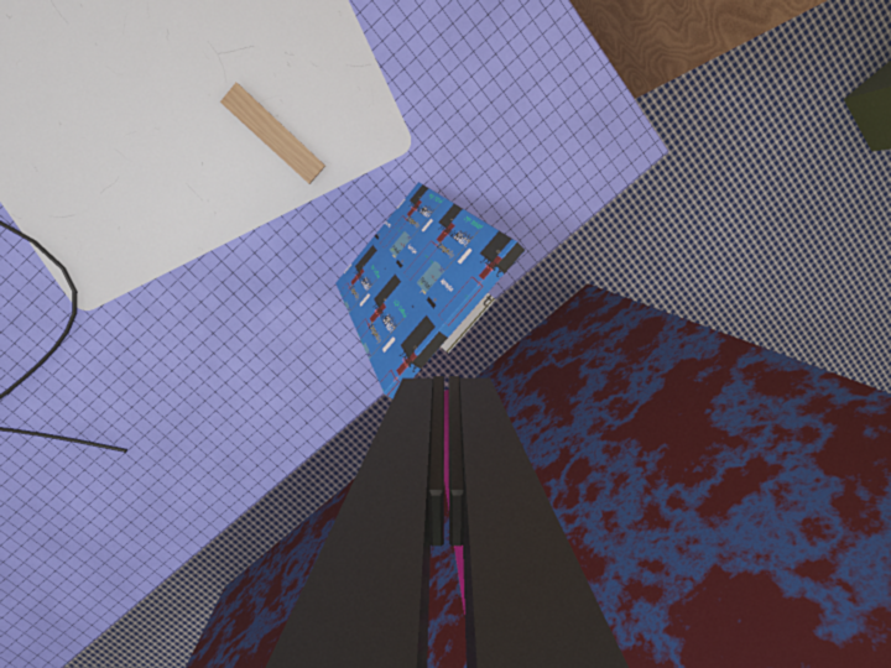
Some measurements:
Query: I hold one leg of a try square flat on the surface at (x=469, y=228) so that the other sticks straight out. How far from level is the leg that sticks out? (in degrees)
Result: roughly 21 degrees
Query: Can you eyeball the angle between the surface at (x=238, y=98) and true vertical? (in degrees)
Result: roughly 90 degrees
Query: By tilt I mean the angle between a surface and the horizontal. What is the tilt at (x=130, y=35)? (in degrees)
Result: roughly 0 degrees
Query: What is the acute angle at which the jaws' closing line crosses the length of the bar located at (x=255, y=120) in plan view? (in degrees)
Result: roughly 44 degrees
